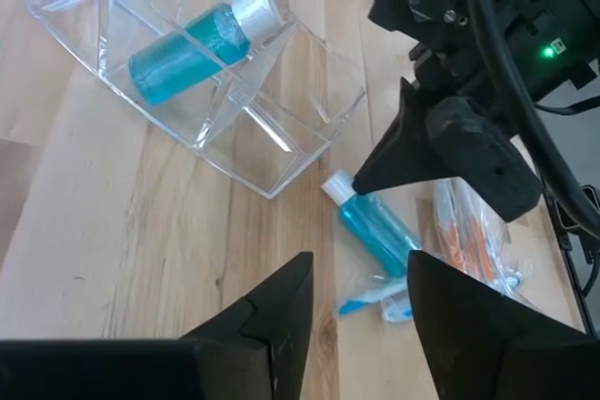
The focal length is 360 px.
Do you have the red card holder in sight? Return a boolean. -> False
